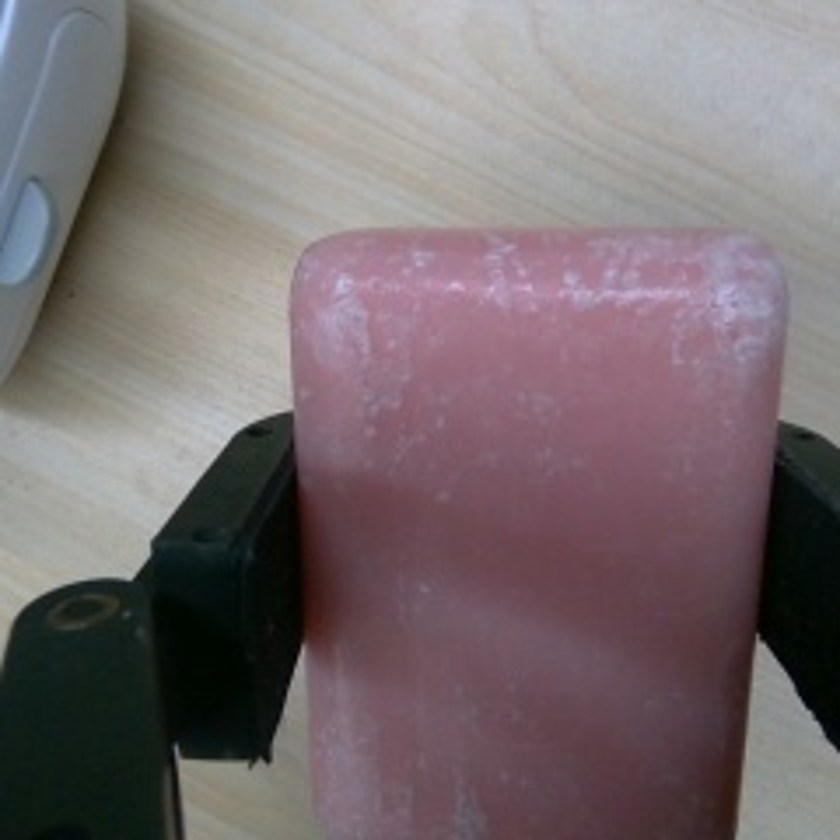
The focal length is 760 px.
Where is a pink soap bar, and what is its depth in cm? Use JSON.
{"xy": [537, 369], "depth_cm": 7.1}
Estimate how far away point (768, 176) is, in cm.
15.5
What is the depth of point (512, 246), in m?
0.072
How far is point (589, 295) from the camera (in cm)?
6.9
